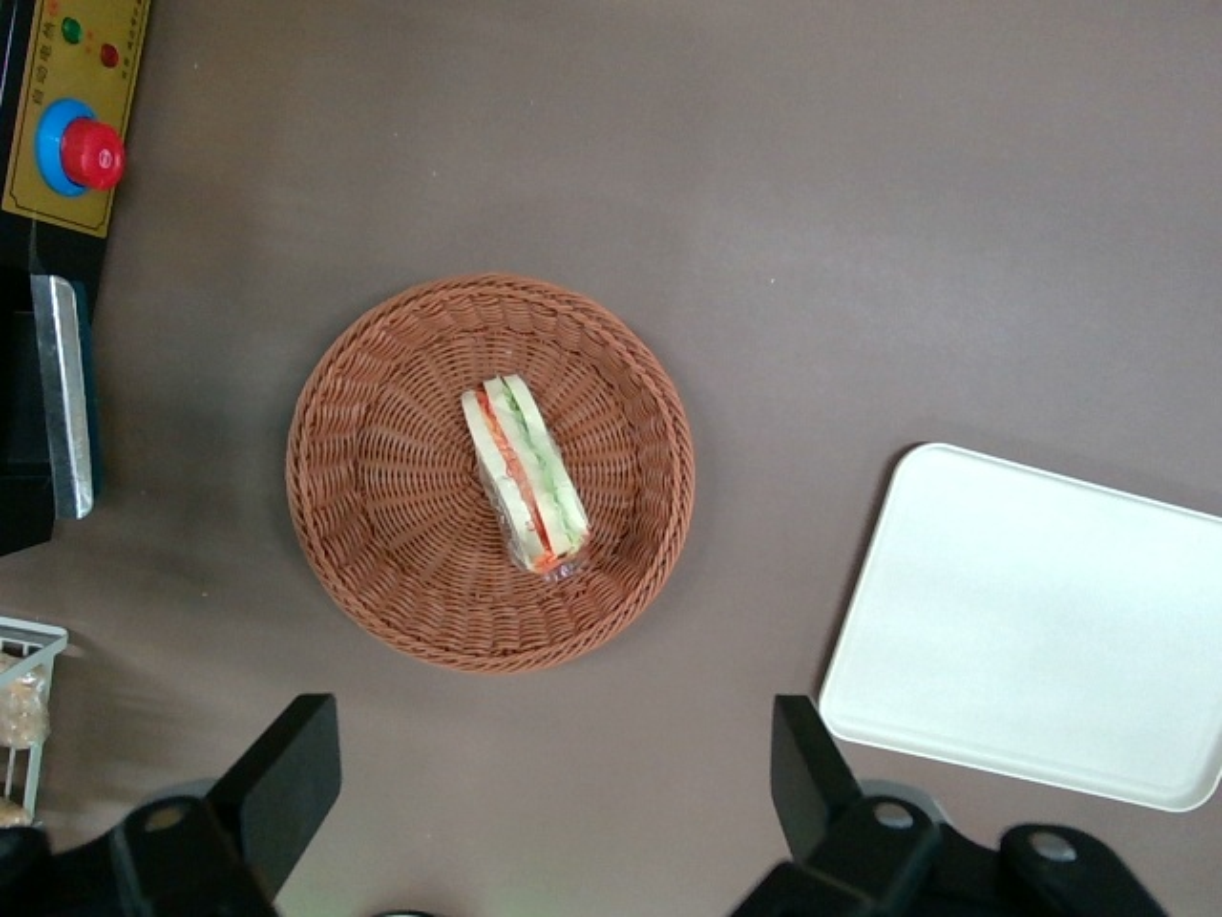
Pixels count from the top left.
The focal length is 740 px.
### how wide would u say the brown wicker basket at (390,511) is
29.4 cm

